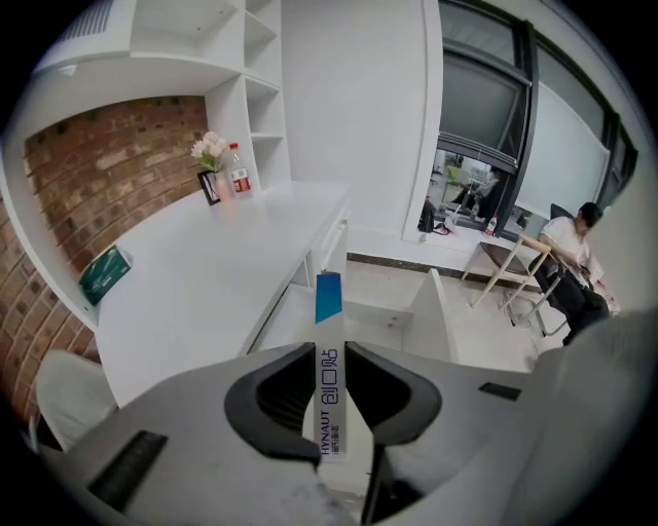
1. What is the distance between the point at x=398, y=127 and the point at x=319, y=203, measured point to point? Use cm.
81.0 cm.
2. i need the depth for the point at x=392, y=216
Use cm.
108.8 cm.
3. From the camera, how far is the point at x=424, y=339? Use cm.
22.8 cm.
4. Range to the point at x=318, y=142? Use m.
0.879 m.
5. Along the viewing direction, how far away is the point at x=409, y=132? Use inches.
27.9 in.
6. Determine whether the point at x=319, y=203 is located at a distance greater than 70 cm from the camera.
No.
